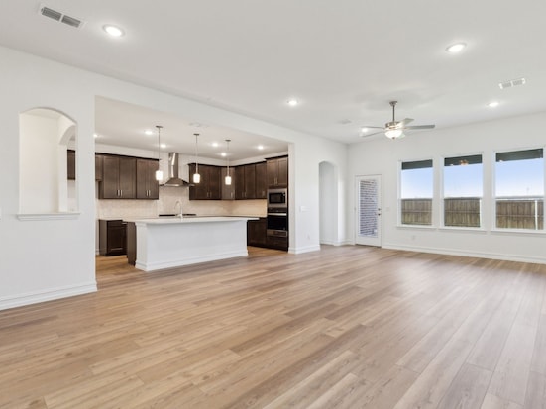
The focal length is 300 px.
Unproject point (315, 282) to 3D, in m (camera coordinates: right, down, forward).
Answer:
(0.67, 1.23, 4.64)

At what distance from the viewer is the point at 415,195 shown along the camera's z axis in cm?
787

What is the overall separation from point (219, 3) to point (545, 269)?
694 centimetres

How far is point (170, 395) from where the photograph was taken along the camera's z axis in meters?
1.91

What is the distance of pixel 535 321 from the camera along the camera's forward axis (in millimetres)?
3076

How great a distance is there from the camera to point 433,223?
7477 millimetres

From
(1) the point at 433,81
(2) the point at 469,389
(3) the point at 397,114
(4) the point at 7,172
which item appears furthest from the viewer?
(3) the point at 397,114

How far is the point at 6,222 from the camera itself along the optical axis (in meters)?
3.55

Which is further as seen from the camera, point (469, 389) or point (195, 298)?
point (195, 298)

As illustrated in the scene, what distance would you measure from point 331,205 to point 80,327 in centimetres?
730

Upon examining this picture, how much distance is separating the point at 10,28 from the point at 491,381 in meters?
5.41

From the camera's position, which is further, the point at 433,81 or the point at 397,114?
the point at 397,114

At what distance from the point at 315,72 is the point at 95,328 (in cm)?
408

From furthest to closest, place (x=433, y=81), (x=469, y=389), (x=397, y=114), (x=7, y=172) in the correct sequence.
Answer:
1. (x=397, y=114)
2. (x=433, y=81)
3. (x=7, y=172)
4. (x=469, y=389)

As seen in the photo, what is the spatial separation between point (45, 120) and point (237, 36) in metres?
4.19

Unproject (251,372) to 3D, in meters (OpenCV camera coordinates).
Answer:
(-0.16, 1.23, 2.17)

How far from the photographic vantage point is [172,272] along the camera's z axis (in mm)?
5418

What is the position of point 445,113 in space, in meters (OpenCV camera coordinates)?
(3.53, -1.86, 5.98)

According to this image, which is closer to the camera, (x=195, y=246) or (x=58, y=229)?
(x=58, y=229)

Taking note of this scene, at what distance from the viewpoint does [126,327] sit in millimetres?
2999

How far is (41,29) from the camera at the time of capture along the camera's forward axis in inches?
126

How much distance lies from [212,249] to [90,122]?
11.5 feet

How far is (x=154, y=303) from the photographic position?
3.72 meters
